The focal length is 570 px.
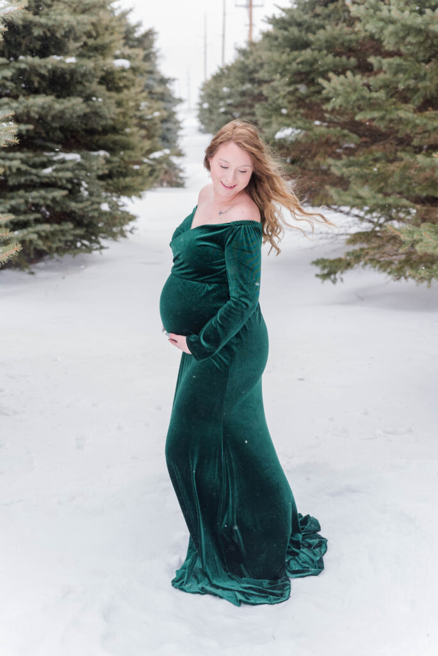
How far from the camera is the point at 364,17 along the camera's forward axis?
24.2 feet

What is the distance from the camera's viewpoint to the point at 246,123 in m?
2.65

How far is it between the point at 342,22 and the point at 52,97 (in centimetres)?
595

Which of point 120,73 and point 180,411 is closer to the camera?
point 180,411

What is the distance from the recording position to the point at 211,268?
2.59 m

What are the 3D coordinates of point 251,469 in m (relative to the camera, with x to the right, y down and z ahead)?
(0.16, 0.72, 2.89)

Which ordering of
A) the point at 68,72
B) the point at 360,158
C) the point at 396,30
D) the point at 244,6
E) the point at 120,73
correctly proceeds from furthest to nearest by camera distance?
the point at 244,6 → the point at 120,73 → the point at 68,72 → the point at 360,158 → the point at 396,30

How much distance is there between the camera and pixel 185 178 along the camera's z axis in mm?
31250

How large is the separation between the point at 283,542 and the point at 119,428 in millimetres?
2300

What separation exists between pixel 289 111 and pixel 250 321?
9.09 m

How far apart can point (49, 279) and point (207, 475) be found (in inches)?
349

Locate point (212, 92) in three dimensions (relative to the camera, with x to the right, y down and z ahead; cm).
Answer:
(-28, -1091, 2641)

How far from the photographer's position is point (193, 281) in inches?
104

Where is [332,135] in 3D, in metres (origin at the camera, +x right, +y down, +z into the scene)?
(1.94, -3.31, 9.79)

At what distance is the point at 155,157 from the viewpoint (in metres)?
19.2

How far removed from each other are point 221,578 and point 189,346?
4.24 feet

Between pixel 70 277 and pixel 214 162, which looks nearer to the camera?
pixel 214 162

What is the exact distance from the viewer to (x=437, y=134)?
25.1ft

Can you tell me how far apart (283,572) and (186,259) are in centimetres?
171

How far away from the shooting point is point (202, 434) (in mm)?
2818

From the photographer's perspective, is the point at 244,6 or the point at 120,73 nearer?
the point at 120,73

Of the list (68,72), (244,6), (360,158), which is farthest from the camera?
(244,6)

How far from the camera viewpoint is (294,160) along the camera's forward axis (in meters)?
11.0
